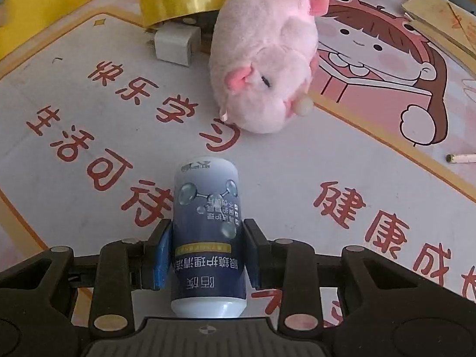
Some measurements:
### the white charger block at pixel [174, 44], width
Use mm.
About 37 millimetres across.

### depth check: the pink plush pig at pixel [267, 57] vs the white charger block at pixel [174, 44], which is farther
The white charger block, by depth.

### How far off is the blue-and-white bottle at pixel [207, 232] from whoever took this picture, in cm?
It's roughly 11.9 centimetres from the lens.

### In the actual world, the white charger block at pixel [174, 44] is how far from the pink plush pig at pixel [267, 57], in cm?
About 8.6 centimetres, straight-line.

